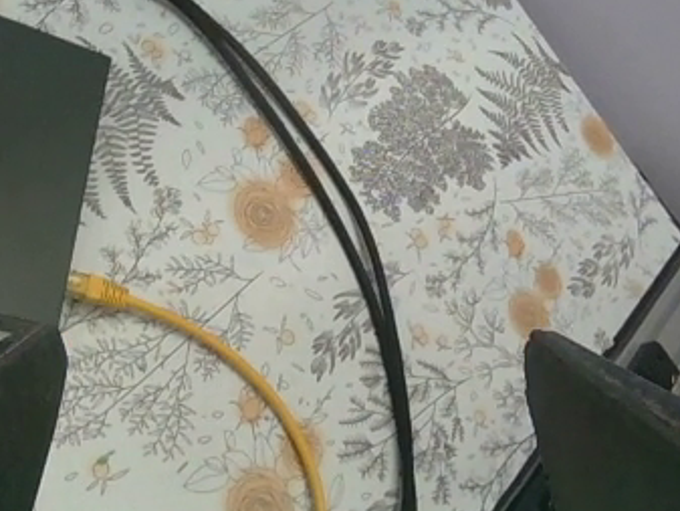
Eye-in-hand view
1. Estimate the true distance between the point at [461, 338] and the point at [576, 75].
about 35.0 cm
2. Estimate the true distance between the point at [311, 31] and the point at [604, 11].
about 30.9 cm
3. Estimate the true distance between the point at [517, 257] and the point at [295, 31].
about 23.2 cm
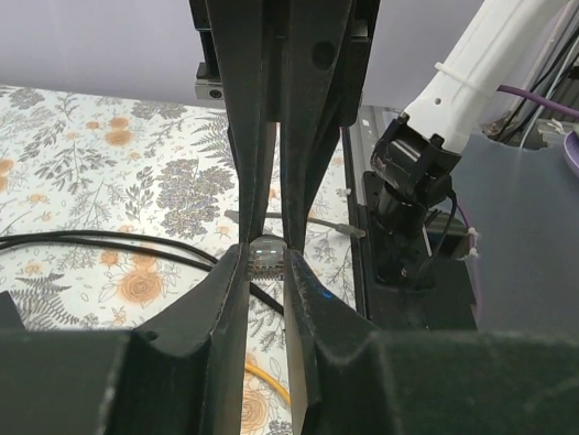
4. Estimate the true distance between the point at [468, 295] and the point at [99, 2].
about 67.5 cm
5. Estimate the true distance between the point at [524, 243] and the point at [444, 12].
about 36.8 cm
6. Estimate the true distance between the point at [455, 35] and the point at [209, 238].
about 50.8 cm
